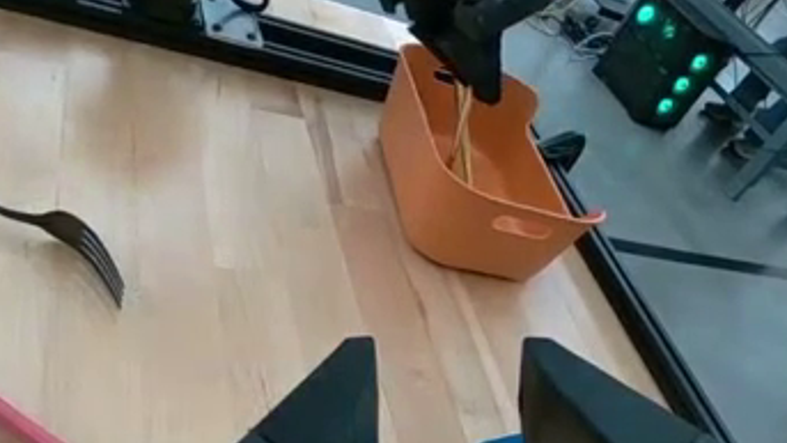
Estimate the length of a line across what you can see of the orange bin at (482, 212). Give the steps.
Actual span ≈ 22.0 cm
Edge pixels: (404, 47), (531, 276)
Span in the image = √((531 - 404)² + (276 - 47)²) = 262 px
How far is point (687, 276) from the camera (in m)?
2.65
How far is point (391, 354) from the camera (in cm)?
47.0
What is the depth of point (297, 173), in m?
0.57
